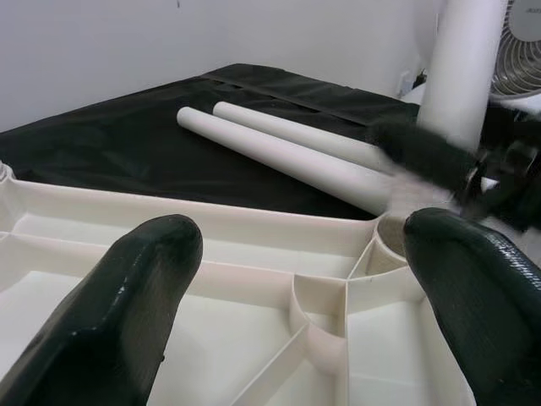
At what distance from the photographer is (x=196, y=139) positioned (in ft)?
1.470

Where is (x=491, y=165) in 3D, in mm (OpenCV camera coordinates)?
(109, -17, 171)

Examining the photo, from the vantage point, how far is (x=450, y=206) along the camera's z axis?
0.192 metres

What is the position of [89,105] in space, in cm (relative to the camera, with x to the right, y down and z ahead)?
(-26.0, -13.2, 47.2)

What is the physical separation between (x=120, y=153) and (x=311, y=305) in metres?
0.312

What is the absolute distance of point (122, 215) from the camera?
0.875 ft

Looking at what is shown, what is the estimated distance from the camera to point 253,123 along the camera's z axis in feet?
1.380

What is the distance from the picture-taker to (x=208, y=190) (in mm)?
351

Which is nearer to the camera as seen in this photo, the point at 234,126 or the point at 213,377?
the point at 213,377

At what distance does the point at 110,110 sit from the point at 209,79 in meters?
0.210

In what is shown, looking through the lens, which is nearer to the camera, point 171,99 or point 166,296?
point 166,296

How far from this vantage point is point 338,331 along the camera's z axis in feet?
0.672

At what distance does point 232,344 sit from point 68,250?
0.443 ft

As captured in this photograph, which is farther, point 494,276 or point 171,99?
point 171,99

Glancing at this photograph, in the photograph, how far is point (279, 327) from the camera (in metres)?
0.210

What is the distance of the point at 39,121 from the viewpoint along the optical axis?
0.423 m

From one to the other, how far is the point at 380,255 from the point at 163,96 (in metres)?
0.450
